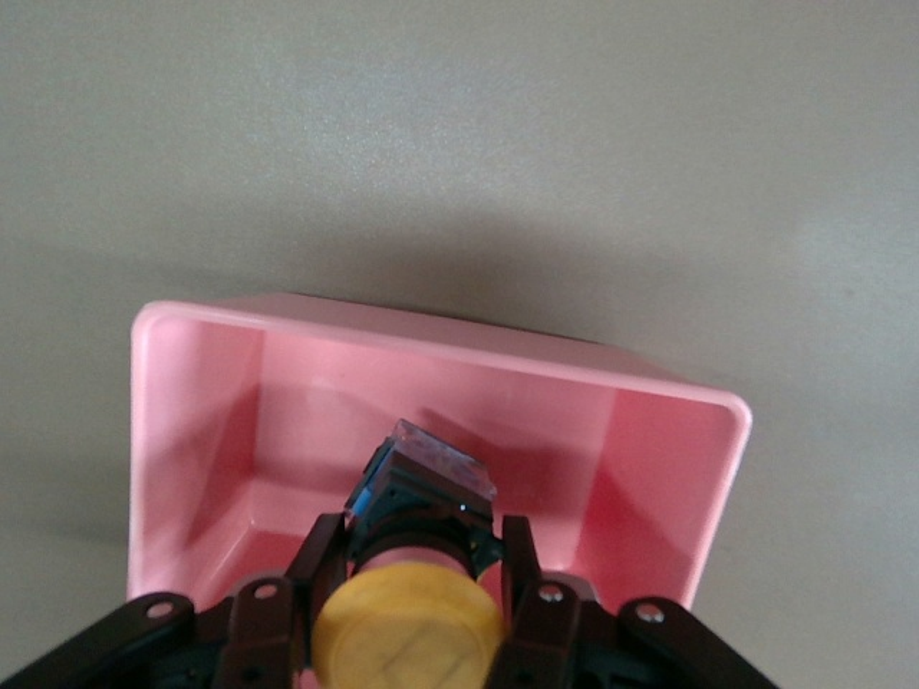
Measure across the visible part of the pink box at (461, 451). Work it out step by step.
Physical size ≈ 14.4 cm
Edges: (132, 449), (741, 454)
Size in the image = √((741 − 132)² + (454 − 449)²) = 609 px
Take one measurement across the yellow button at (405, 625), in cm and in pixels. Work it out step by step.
Physical size ≈ 3.7 cm
Edges: (315, 625), (503, 625)
Size in the image = 503 − 315 = 188 px
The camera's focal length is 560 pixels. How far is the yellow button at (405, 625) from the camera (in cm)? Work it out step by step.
Depth = focal length × physical size ÷ size in the image = 560 × 3.7 ÷ 188 = 11.0 cm
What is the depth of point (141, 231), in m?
0.187
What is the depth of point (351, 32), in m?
0.175
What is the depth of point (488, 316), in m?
0.199
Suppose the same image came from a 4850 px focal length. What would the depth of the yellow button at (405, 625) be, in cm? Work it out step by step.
Depth = focal length × physical size ÷ size in the image = 4850 × 3.7 ÷ 188 = 95.5 cm
